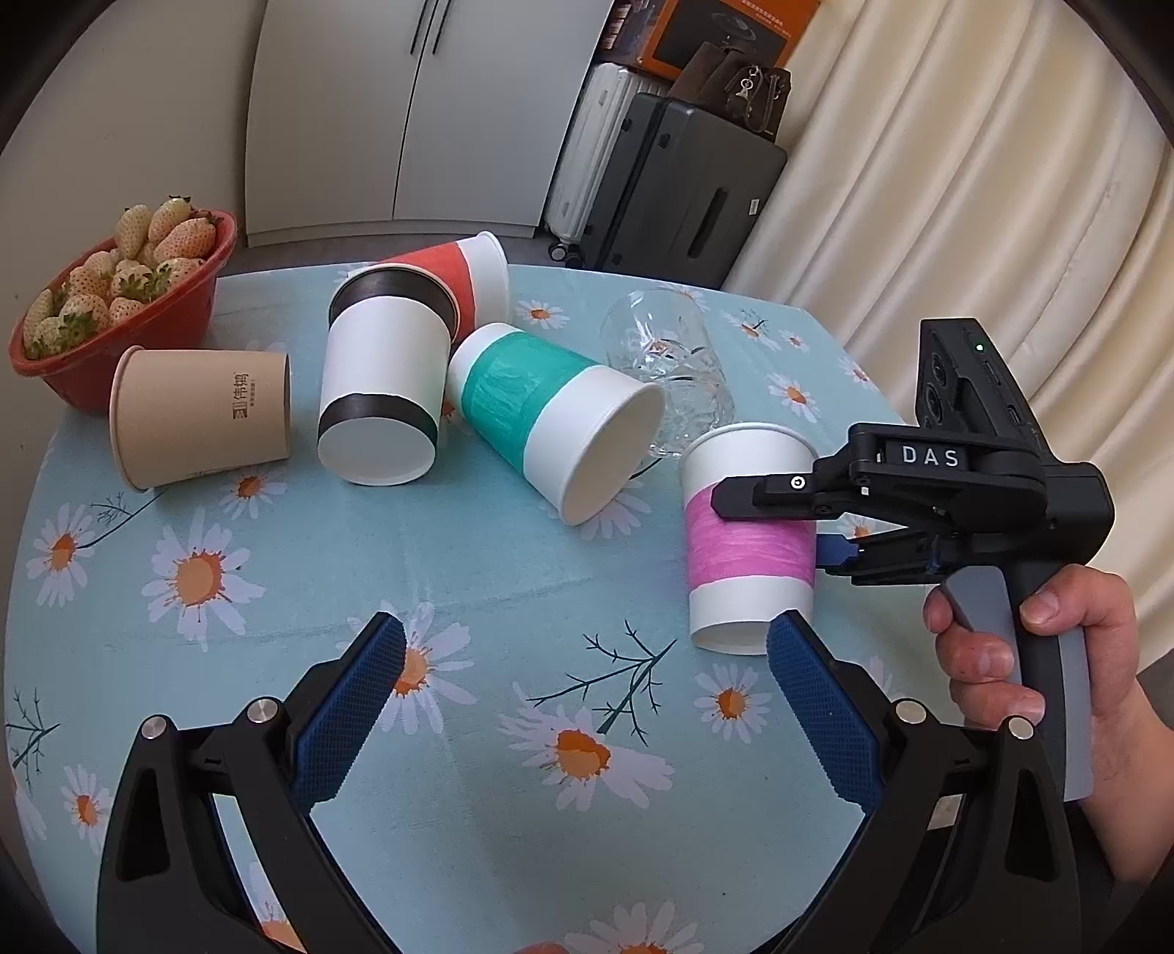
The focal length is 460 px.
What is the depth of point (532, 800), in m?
0.138
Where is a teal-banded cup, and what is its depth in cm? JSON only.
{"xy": [577, 425], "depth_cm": 17.3}
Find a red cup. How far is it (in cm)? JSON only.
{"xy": [475, 266], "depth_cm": 23.0}
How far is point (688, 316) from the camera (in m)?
0.252
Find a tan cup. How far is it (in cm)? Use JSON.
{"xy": [205, 422], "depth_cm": 13.7}
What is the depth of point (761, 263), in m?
1.084
